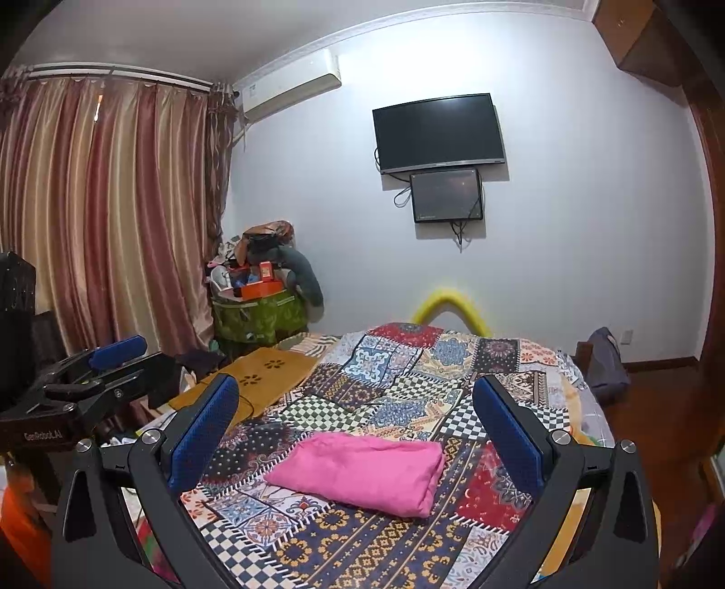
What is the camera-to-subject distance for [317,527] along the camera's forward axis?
0.262m

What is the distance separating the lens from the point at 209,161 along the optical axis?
5.959 ft

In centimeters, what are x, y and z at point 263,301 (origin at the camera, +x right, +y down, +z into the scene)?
(-54.6, 0.2, 163.6)

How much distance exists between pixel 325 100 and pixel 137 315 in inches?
73.38

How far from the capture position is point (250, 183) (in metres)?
2.026

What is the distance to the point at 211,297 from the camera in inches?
72.91

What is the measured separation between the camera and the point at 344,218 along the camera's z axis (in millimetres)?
1766

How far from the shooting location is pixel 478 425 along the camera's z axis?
450 mm

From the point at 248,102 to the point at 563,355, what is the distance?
8.317 feet

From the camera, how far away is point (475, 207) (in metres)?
1.339

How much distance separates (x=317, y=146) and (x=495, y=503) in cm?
201.0

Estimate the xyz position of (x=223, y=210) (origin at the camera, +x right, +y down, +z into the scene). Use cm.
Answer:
(-107.8, -74.5, 205.0)

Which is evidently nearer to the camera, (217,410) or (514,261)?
(217,410)

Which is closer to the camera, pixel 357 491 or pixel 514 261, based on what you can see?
pixel 357 491

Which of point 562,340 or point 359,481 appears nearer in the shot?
point 359,481

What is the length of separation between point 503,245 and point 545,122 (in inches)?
32.26

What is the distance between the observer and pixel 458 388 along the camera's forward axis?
621mm

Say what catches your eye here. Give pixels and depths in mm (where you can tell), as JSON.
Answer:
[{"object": "bedspread", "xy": [408, 376], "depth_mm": 768}, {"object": "curtains", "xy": [99, 217]}]
